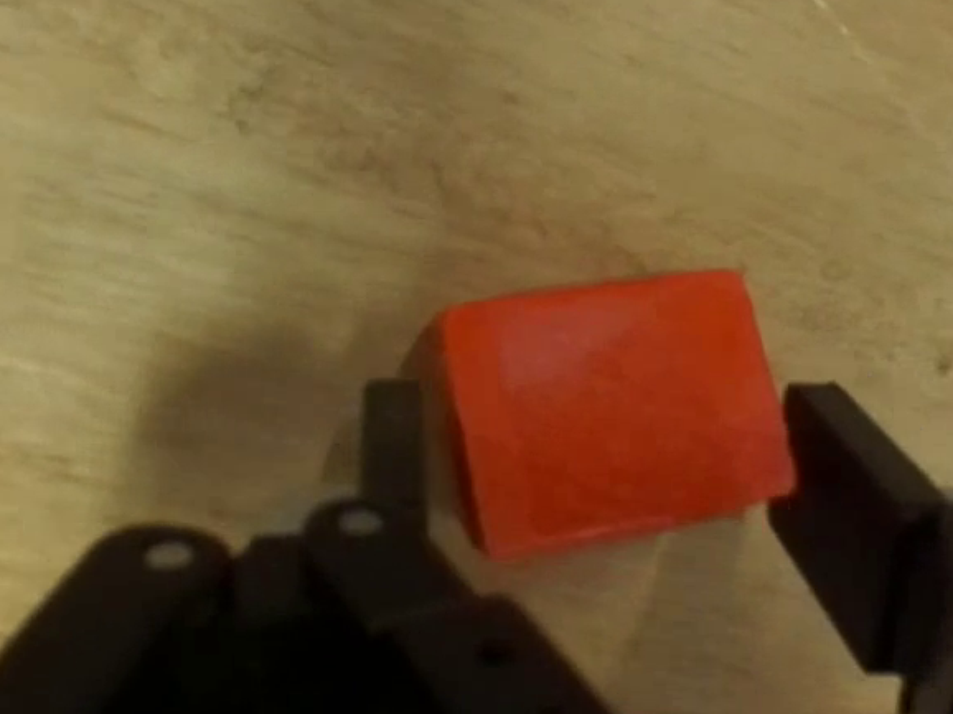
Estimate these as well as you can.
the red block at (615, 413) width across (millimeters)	43
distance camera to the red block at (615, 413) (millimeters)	153
